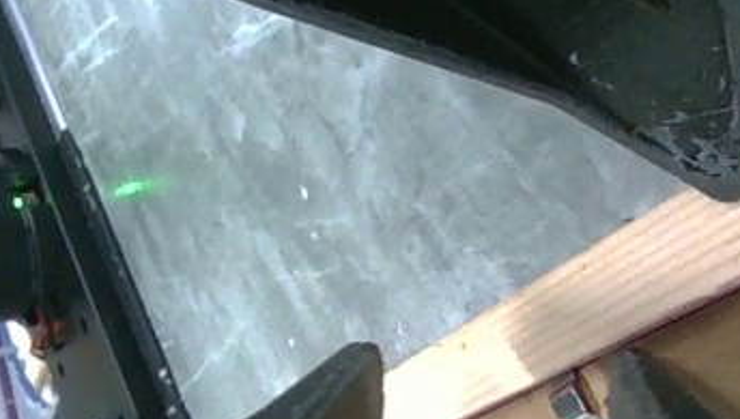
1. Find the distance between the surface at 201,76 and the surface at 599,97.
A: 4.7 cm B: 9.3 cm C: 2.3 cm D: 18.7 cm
D: 18.7 cm
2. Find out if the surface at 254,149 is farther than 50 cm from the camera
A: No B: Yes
A: No
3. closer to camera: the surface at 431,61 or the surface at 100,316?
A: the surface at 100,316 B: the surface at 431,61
B: the surface at 431,61
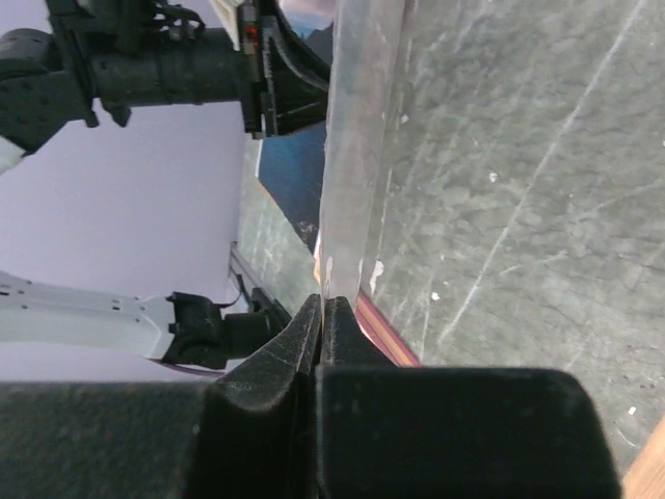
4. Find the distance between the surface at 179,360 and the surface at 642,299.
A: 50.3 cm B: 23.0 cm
A: 50.3 cm
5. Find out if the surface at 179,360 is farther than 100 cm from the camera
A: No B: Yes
A: No
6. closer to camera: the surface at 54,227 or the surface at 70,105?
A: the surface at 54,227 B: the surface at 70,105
B: the surface at 70,105
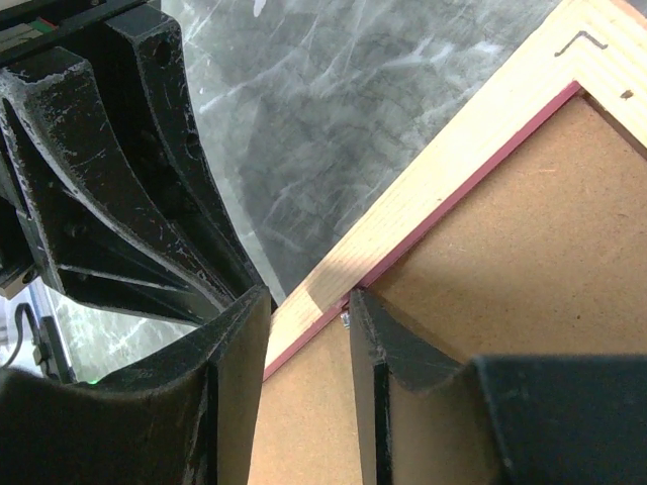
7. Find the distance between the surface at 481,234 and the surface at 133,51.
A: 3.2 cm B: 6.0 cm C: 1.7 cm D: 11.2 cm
D: 11.2 cm
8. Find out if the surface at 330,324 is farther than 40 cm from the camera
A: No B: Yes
A: No
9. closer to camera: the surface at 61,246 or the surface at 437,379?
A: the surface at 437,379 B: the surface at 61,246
A: the surface at 437,379
